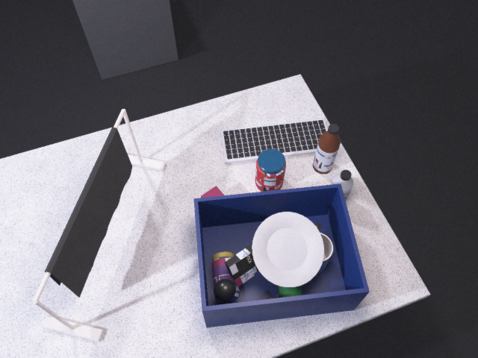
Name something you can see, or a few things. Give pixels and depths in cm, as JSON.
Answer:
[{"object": "jar", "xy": [269, 170], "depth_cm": 131.0}, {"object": "plate", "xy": [287, 249], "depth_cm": 119.7}]

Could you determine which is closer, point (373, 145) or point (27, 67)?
point (373, 145)

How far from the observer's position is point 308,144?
149.3cm

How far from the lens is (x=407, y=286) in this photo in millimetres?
1271

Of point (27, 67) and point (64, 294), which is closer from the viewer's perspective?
point (64, 294)

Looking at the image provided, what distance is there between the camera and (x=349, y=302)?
1.16 metres

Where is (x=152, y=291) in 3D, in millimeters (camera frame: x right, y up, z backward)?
(-238, -312, -1261)

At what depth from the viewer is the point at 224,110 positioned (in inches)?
62.48

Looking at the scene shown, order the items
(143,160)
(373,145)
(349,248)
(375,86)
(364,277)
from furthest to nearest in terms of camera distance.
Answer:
(375,86) > (373,145) > (143,160) > (349,248) > (364,277)

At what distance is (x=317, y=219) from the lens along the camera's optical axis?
4.496 ft

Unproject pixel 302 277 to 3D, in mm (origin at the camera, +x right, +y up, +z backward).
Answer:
(163, -254, -1181)

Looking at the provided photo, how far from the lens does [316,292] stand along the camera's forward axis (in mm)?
1258

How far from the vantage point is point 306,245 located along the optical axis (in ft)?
3.97

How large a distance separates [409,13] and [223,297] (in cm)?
257.3

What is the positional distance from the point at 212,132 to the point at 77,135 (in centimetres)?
122.9

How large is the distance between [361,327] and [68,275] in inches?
52.87

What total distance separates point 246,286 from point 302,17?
2.19m

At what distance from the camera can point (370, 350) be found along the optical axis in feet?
6.29
